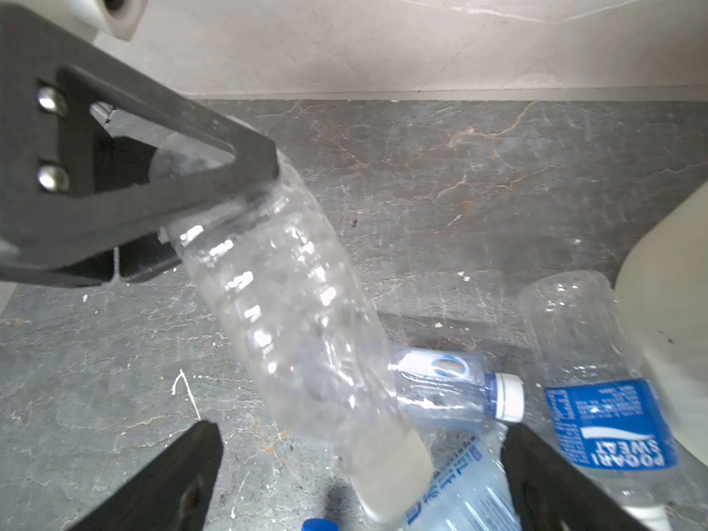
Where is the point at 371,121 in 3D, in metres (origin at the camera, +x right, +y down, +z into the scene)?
(0.022, -0.176, 0.389)

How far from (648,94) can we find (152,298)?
60.8cm

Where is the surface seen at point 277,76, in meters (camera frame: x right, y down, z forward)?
(-0.114, -0.264, 0.447)

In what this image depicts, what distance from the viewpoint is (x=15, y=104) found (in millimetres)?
82

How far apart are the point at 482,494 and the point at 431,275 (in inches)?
6.75

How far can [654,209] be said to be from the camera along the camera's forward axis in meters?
0.269

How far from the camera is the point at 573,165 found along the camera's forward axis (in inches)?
11.87

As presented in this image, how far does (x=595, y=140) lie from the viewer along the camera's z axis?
11.98 inches

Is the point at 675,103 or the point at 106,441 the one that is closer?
the point at 675,103

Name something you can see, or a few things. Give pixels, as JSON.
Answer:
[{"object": "clear bottle", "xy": [286, 312]}]

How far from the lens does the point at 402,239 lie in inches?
12.75

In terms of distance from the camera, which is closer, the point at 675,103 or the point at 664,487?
the point at 664,487

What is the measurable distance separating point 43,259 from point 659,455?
0.977 ft

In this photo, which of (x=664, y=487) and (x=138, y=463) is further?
(x=138, y=463)

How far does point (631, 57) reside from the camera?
0.303 metres

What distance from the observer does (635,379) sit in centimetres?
18.8

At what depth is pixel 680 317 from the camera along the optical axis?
0.173 m

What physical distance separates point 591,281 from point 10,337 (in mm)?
695
